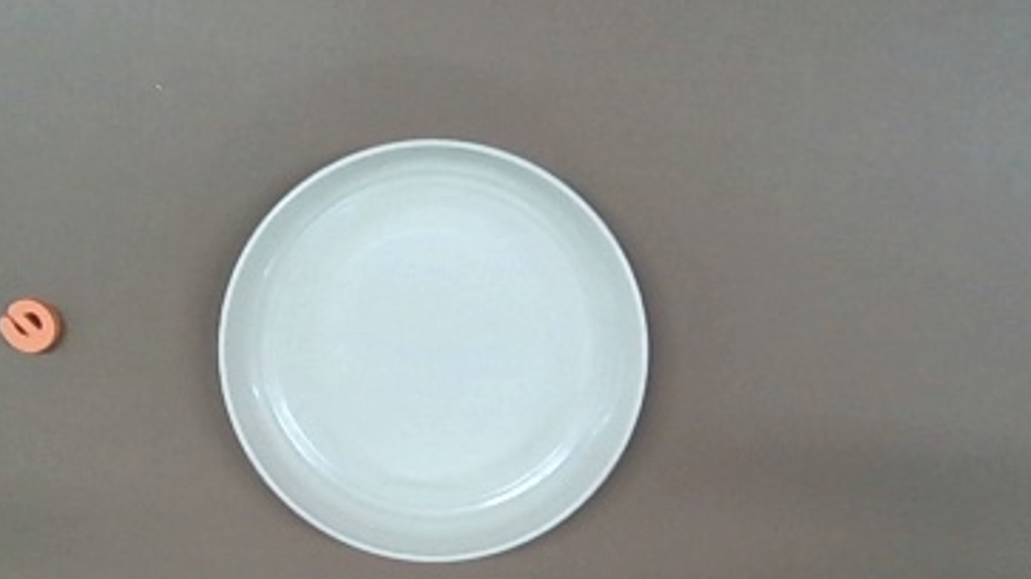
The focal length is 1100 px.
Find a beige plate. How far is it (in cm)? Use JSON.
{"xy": [435, 353], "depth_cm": 52.7}
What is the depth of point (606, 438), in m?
0.525
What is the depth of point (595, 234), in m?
0.497
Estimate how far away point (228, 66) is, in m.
0.502
